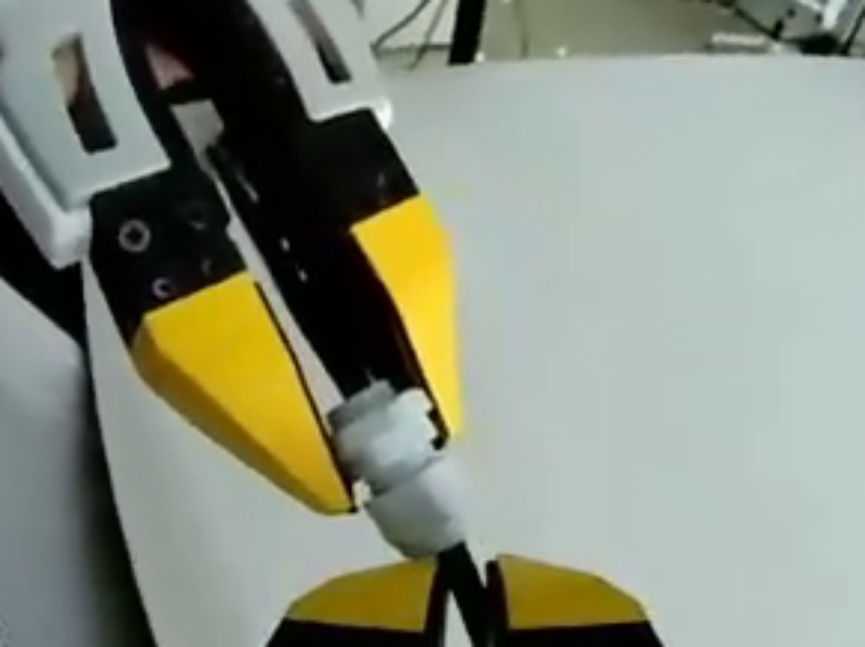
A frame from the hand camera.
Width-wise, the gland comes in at 1.7 centimetres.
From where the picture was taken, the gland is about 11.0 centimetres away.
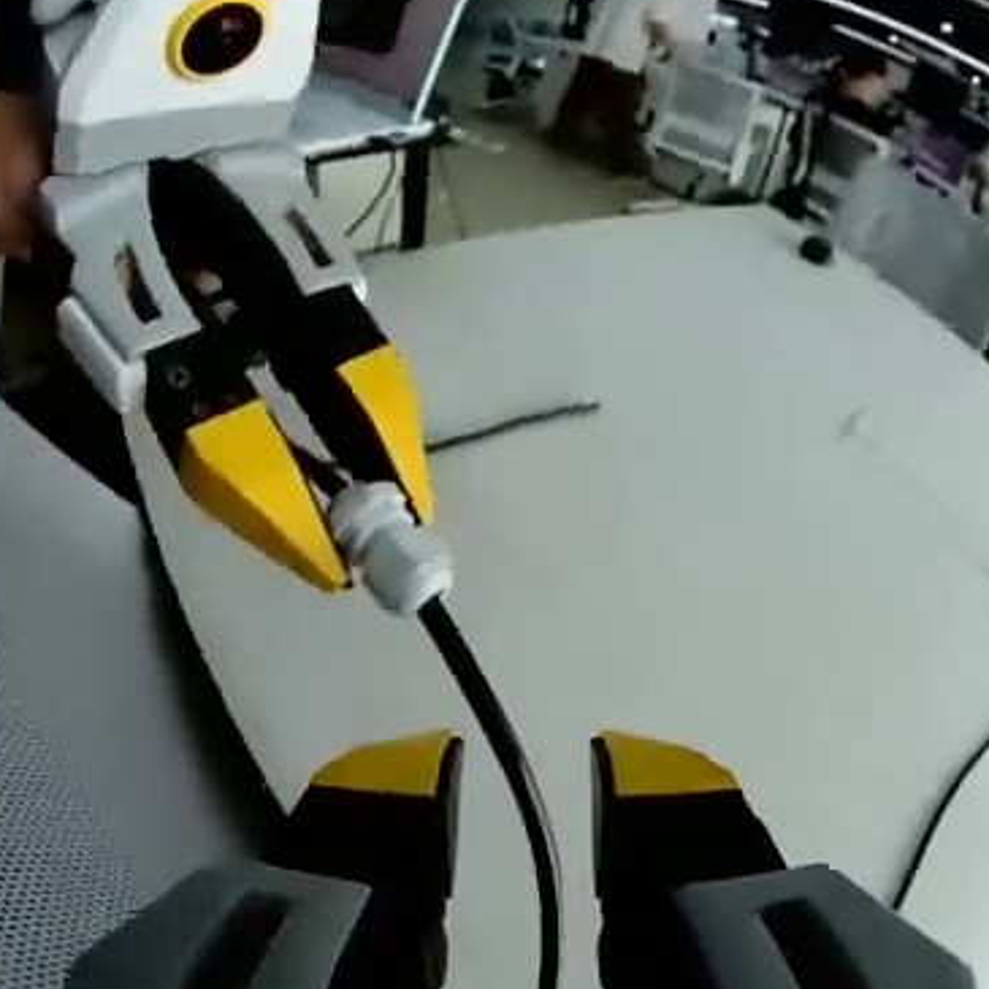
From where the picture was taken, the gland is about 12.6 centimetres away.
